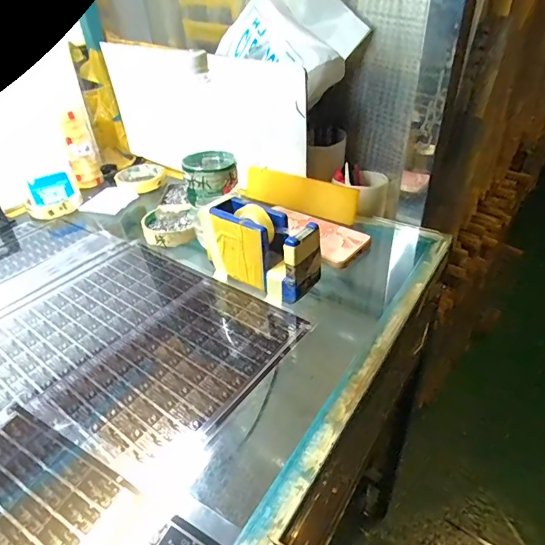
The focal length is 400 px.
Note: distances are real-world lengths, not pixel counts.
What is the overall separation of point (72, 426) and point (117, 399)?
38 mm

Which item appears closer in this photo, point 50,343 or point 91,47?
point 50,343

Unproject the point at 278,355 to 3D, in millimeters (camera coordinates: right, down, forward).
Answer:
(6, 76, 369)

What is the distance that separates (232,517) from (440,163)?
0.60m

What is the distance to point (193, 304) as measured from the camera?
44.0cm

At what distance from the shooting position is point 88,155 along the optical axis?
0.71 m

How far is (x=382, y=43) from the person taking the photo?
22.21 inches

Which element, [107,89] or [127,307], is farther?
[107,89]

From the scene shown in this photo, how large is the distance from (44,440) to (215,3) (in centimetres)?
76.7

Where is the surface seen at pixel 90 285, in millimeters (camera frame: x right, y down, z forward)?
(-217, 16, 479)

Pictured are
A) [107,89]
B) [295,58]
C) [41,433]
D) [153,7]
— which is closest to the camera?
[41,433]

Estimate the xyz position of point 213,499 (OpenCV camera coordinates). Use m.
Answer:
(-0.040, 0.152, 0.270)

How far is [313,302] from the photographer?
27.87 inches

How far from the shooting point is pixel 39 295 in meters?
0.47

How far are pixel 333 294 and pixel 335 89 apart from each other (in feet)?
1.10

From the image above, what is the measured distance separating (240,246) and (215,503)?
24.8cm

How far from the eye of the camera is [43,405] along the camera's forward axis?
33.9 cm

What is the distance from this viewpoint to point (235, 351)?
0.38 meters

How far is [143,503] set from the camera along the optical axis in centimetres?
26.3

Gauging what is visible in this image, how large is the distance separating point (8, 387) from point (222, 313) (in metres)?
0.20

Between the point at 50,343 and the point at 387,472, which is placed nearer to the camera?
the point at 50,343

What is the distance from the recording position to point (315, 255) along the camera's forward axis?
430 mm

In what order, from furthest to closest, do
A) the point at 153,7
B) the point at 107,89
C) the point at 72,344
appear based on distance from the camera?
the point at 153,7
the point at 107,89
the point at 72,344
